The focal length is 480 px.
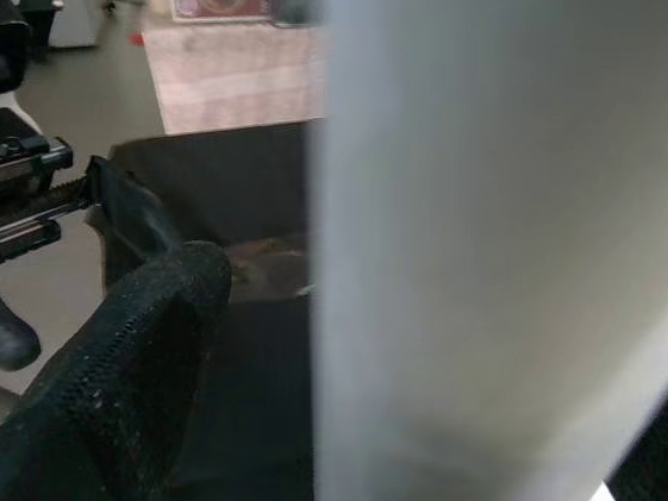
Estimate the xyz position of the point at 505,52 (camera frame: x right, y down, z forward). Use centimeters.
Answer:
(1.5, -1.7, 4.1)

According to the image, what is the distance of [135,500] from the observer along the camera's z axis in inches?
2.49

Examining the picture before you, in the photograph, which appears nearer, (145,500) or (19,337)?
(145,500)

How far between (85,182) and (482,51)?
0.659ft

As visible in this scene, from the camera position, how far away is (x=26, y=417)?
0.057 meters

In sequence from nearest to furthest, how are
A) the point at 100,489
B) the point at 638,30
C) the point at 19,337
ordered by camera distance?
the point at 638,30 < the point at 100,489 < the point at 19,337

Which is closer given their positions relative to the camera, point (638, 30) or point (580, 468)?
point (638, 30)

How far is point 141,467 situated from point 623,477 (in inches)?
2.58

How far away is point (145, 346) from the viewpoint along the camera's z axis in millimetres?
67

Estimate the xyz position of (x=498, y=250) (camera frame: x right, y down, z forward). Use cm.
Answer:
(1.6, 0.0, 4.7)

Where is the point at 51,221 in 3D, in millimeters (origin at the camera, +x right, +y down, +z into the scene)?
(-118, -12, 200)

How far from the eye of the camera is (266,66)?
0.779m

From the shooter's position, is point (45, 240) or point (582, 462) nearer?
point (582, 462)

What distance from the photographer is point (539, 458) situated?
6.4cm

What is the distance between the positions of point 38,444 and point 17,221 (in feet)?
0.549

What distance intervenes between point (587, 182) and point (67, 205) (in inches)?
8.23

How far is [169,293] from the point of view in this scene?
0.074 m

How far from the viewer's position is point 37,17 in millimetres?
174

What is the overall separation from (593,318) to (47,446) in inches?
2.43

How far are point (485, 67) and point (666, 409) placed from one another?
0.051m

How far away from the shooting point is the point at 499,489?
6.7 centimetres

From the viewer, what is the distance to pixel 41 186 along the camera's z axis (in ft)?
0.636

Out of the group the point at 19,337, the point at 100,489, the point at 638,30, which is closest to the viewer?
the point at 638,30
